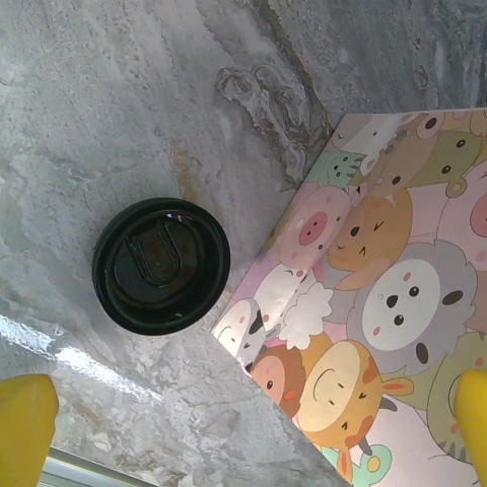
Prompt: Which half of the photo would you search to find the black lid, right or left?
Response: left

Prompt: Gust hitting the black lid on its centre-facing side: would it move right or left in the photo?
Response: left

